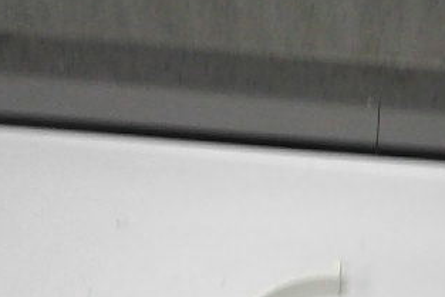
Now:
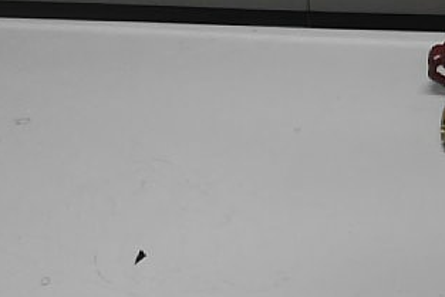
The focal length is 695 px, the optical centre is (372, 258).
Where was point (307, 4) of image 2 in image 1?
[376, 139]
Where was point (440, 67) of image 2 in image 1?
out of view
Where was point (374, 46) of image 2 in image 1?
[435, 176]
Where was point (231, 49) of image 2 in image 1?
[308, 171]
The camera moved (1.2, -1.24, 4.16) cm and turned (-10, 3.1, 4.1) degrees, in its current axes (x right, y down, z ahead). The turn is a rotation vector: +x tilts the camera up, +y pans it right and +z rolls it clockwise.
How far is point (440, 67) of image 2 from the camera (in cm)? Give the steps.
Same point in image 1: out of view, so can't triangulate
Depth by eye: about 49.8 cm
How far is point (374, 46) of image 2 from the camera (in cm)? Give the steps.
Same point in image 1: (435, 176)
Lens distortion: small
Corrected for the turn = (435, 176) rotated by (10, -3.1, -4.1) degrees = (388, 47)
Shift in x = 388 - 374 = 14 px
Pixels from centre = 388 - 372 = 16 px
Depth = (focal length * move right - pixels from centre * move ahead) / shift = (695 * 1.2 - 16 * 4.16) / 14 = (834 - 66.56) / 14 = 767.44 / 14 = 54.8 cm
